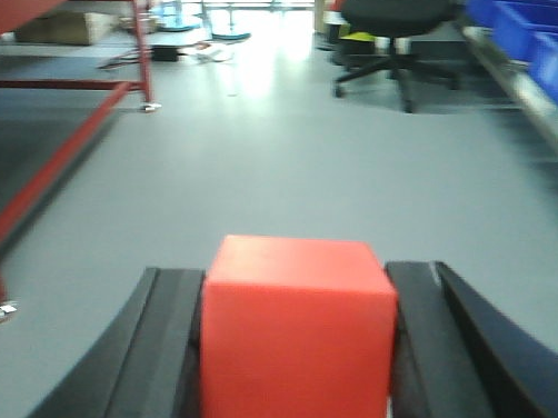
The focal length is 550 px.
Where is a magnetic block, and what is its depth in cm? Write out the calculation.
Pixel: (299, 314)
Opposite edges: (201, 335), (391, 343)
Size in pixels = √((391 − 201)² + (343 − 335)²) = 190 px
Physical size ≈ 3.2 cm
Depth = focal length × physical size ÷ size in pixels = 550 × 3.2 ÷ 190 = 9.3 cm
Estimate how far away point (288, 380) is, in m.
0.09
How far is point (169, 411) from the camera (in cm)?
7.5
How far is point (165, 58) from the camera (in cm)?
328.1
